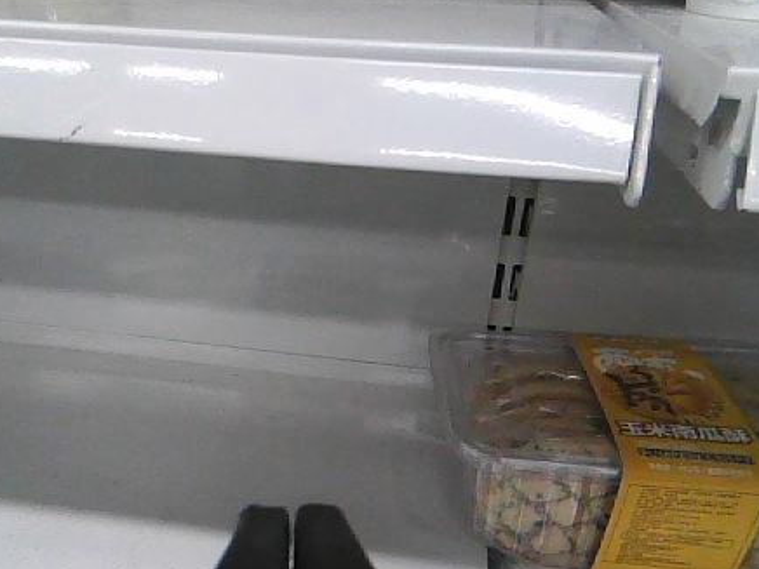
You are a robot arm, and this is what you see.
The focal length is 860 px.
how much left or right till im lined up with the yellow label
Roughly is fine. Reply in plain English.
It comes to 20 cm to the right.
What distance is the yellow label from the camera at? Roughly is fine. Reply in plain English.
That's 42 cm.
